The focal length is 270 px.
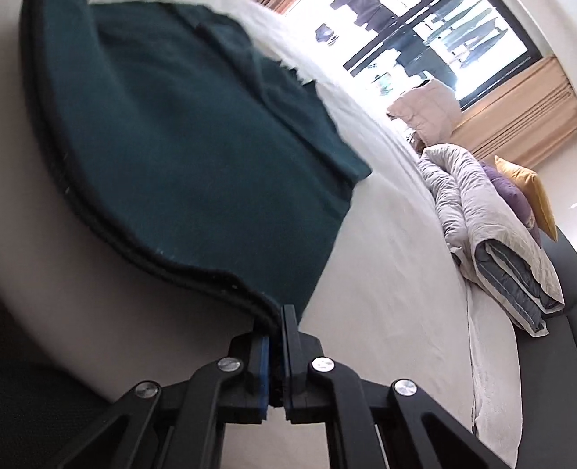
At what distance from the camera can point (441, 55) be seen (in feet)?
7.442

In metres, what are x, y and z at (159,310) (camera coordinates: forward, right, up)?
(0.136, -0.073, -0.043)

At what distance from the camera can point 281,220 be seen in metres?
0.242

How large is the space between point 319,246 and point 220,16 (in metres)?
0.508

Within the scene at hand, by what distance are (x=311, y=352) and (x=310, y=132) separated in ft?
1.176

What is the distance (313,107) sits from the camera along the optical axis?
44.8 cm

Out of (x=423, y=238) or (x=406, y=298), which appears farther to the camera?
(x=423, y=238)

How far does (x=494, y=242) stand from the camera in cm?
72.3

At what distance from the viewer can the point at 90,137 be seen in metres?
0.134

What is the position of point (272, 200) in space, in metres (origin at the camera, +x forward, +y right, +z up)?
(0.247, -0.015, 0.032)

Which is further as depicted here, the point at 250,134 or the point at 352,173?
the point at 352,173

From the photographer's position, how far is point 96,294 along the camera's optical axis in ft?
0.377

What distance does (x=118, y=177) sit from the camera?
143 mm

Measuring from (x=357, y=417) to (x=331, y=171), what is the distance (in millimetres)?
348

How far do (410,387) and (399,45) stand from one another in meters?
3.688

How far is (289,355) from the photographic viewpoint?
0.080 m

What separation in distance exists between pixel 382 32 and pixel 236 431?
111.81 inches

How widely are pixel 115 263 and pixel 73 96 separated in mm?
135

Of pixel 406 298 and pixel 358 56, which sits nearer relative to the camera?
pixel 406 298

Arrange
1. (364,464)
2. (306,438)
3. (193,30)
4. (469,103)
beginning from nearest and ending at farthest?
(364,464) < (306,438) < (193,30) < (469,103)

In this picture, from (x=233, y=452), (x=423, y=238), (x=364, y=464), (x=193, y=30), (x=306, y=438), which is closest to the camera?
(x=364, y=464)

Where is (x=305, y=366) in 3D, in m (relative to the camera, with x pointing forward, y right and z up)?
(0.075, 0.006, -0.040)

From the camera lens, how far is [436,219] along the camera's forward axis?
919mm
